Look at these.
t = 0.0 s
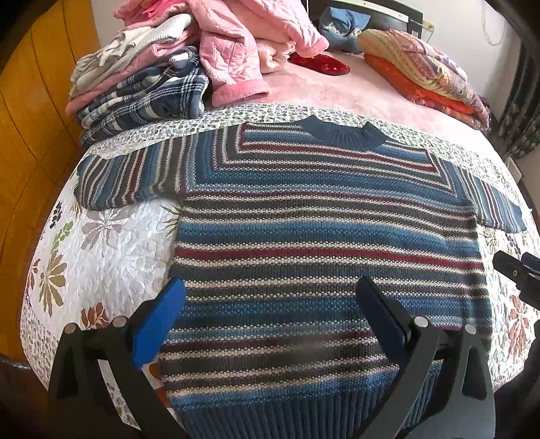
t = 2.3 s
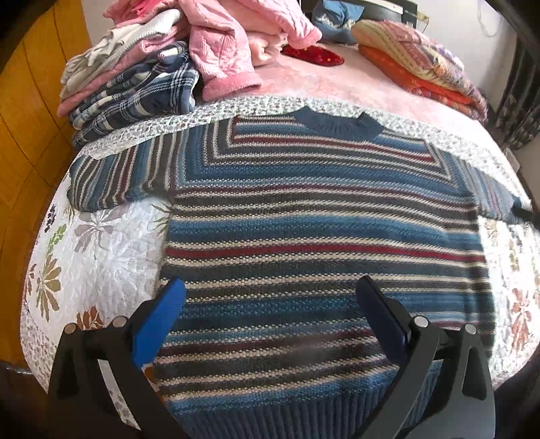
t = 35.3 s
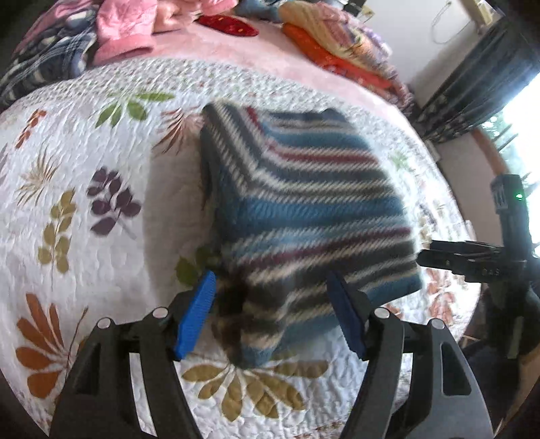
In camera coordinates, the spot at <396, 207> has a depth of 0.190 m.
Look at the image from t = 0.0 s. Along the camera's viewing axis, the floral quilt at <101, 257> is 0.239 m out.
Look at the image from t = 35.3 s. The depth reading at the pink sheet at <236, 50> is 0.417 m.
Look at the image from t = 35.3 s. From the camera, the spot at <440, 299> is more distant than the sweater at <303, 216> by 0.107 m.
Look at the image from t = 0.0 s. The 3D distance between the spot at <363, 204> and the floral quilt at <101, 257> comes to 0.411 m.
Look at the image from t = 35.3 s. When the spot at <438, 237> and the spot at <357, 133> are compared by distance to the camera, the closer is the spot at <357, 133>.
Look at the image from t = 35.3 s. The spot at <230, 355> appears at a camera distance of 0.145 m.
